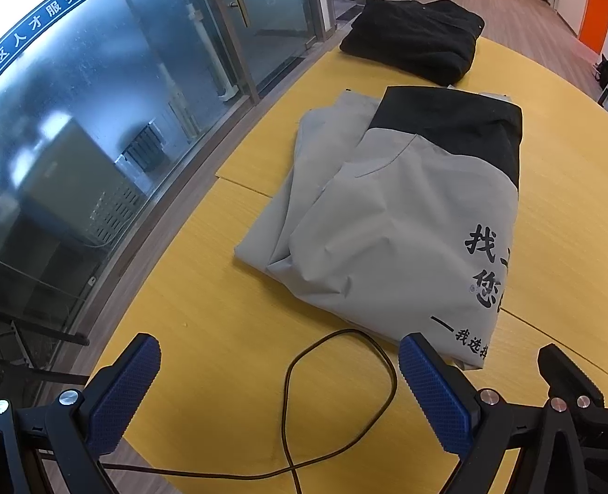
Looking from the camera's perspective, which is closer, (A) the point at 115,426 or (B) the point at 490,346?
(A) the point at 115,426

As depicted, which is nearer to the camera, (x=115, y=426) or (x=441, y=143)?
(x=115, y=426)

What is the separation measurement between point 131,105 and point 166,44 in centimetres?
32.4

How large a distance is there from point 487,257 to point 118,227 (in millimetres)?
1452

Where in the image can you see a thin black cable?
(284,412)

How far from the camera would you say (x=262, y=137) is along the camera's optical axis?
1.414 feet

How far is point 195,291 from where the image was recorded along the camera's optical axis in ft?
1.120

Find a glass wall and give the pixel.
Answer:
[60, 132]

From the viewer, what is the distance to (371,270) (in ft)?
0.832

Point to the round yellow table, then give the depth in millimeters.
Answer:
(210,319), 324 millimeters

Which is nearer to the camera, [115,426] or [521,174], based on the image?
[115,426]

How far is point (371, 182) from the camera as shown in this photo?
0.915 feet

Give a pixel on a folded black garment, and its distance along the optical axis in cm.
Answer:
(415, 39), 41.1 cm

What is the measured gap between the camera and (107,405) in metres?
0.061

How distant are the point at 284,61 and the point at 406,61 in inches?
61.08

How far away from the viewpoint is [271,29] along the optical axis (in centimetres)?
139.3

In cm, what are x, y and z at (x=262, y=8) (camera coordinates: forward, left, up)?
(124.0, 20.4, 138.8)

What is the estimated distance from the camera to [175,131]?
1272mm

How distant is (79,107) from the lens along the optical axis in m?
0.750

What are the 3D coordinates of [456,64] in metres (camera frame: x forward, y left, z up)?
(0.395, -0.283, 0.331)

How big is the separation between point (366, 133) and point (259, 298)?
22.8 centimetres
